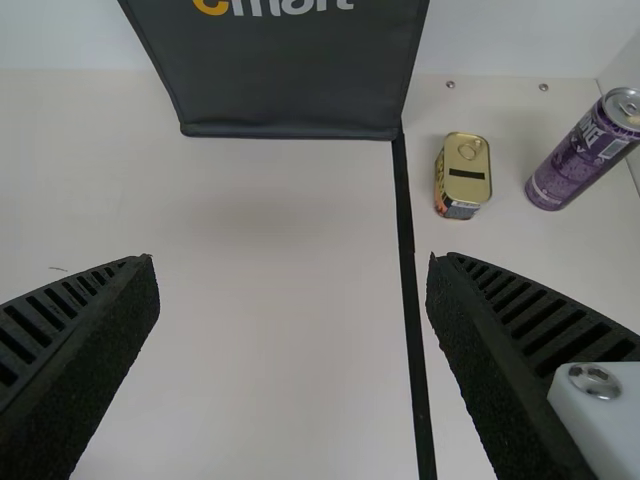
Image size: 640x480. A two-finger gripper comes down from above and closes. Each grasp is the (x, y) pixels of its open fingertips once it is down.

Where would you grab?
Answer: [[424, 182], [493, 200]]

